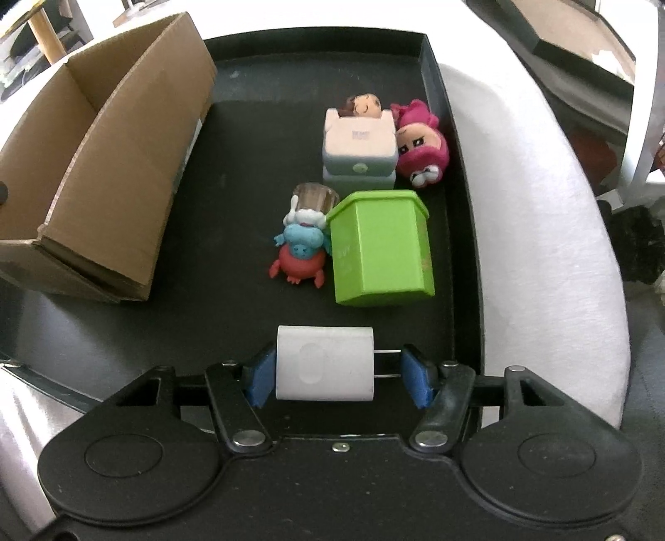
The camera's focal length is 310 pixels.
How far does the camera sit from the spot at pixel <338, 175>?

Maybe 0.164 metres.

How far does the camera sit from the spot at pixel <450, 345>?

Maybe 0.152 metres.

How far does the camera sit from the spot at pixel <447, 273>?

Maybe 0.165 metres.

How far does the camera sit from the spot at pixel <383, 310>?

Maybe 0.159 metres.

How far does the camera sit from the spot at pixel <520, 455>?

Maybe 0.046 metres.

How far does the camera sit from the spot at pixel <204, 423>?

Maybe 0.126 metres.

